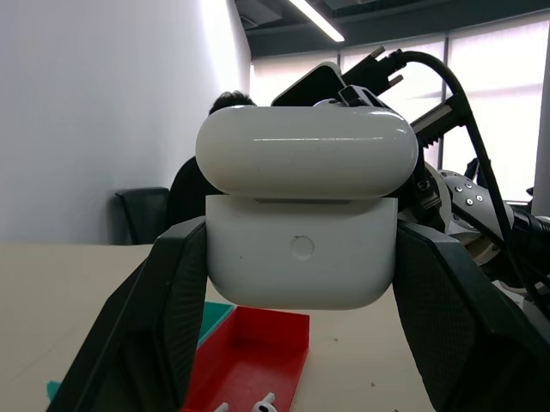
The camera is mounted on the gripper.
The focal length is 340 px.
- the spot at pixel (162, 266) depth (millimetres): 69
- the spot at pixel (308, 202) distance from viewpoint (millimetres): 87
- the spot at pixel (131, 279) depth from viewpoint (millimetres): 69
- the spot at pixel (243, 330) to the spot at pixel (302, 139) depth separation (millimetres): 270
